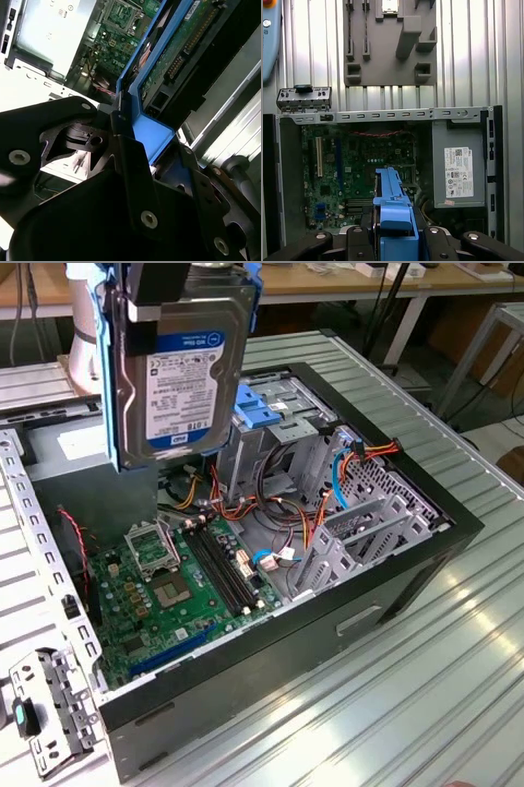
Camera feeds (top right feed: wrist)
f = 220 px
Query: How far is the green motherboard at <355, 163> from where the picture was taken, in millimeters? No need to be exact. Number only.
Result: 464
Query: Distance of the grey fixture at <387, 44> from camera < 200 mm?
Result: no
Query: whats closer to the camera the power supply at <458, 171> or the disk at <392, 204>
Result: disk
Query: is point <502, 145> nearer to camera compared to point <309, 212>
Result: yes
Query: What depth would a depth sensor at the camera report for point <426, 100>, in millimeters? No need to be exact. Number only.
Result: 492
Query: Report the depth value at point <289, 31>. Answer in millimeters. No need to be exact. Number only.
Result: 466
